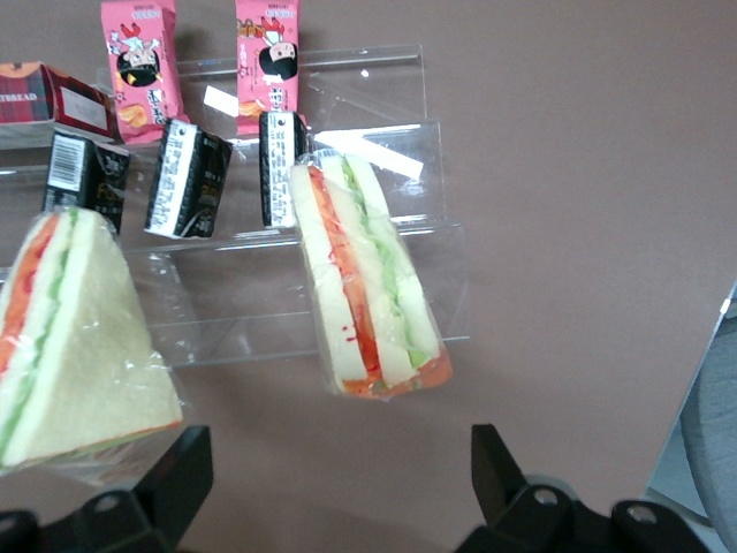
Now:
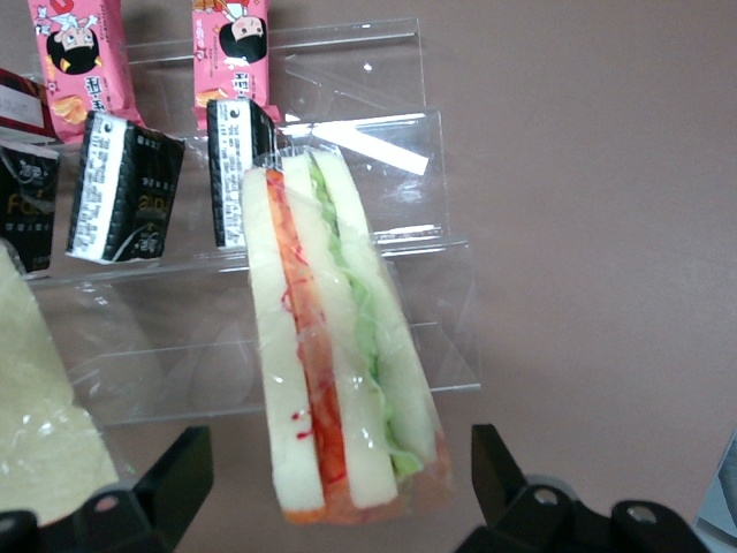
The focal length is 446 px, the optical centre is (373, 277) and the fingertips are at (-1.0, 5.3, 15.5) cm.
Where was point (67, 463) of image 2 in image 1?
[150, 391]
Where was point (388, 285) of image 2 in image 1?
[403, 248]
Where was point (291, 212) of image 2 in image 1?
[331, 197]
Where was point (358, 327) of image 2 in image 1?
[384, 275]
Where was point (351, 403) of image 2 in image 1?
[382, 321]
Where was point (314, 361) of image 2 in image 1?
[355, 296]
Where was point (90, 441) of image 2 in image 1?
[163, 377]
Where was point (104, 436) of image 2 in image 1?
[172, 374]
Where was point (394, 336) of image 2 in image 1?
[409, 281]
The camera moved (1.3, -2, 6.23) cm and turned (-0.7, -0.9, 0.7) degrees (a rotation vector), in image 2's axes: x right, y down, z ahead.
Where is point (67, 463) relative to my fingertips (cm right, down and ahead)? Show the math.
In image 1: (150, 391)
Lens distortion: small
Without the rotation = (150, 391) rotated by (0.7, 0.9, -0.7) degrees = (161, 387)
Shift in x = 161 − 67 = 94 px
Pixels from centre = 161 − 373 = -212 px
Depth = (focal length × move right − pixels from centre × move ahead) ÷ shift = (446 × 1.3 − (-212) × 6.23) ÷ 94 = (579.8 − (-1320.76)) ÷ 94 = 1900.56 ÷ 94 = 20.2 cm
Right of the camera ≈ -14.1 cm
Down from the camera ≈ 8.6 cm
Offset = (right, down, depth) − fingertips = (-14.1, 8.6, 20.2) − (-1.0, 5.3, 15.5) = (-13.1, 3.3, 4.7) cm
Between the fingers? no
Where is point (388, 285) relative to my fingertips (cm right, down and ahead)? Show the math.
In image 1: (403, 248)
Lens distortion: small
Without the rotation = (403, 248) rotated by (0.7, 0.9, -0.7) degrees = (410, 242)
Shift in y = 242 − 285 = -43 px
Pixels from centre = 242 − 277 = -35 px
Depth = (focal length × move down − pixels from centre × move ahead) ÷ shift = (446 × (-2) − (-35) × 6.23) ÷ (-43) = (-892 − (-218.05)) ÷ (-43) = -673.95 ÷ (-43) = 15.7 cm
Right of the camera = (x − centre x) × depth ÷ focal length = (388 − 373) × 15.7 ÷ 446 = 0.5 cm
Down from the camera = (y − centre y) × depth ÷ focal length = (285 − 277) × 15.7 ÷ 446 = 0.3 cm
Offset = (right, down, depth) − fingertips = (0.5, 0.3, 15.7) − (-1.0, 5.3, 15.5) = (1.5, -5.0, 0.2) cm
Between the fingers? no
